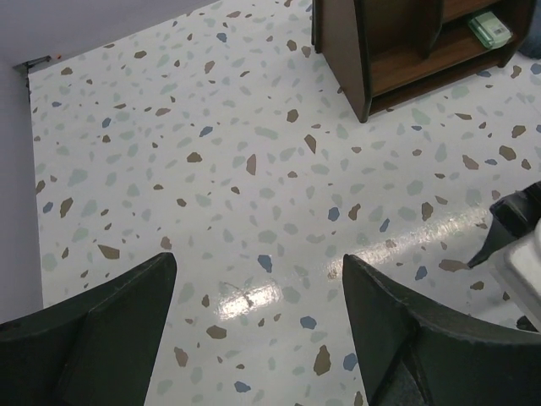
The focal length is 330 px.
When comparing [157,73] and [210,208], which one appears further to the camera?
[157,73]

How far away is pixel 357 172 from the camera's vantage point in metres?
0.368

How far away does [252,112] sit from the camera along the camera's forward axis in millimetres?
415

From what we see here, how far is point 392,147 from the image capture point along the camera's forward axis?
37.2cm

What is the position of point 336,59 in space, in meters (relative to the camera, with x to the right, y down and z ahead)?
(0.071, -0.170, 0.383)

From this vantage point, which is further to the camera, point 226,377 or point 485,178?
point 485,178

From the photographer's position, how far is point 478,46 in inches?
13.71

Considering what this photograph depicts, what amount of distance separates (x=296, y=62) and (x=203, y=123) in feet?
0.482

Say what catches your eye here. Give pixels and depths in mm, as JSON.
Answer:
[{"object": "organizer", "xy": [397, 46], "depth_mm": 360}]

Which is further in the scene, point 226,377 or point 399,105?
point 399,105

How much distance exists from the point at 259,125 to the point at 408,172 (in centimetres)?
18.3

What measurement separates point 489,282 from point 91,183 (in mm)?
459

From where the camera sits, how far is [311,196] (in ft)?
1.201

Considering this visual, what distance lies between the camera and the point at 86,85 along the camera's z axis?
0.472 metres

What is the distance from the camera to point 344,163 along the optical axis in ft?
1.226

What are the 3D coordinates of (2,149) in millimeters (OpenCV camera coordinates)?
(-365, -75, 436)

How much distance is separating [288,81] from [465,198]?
0.821 feet

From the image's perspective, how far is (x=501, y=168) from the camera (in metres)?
0.346
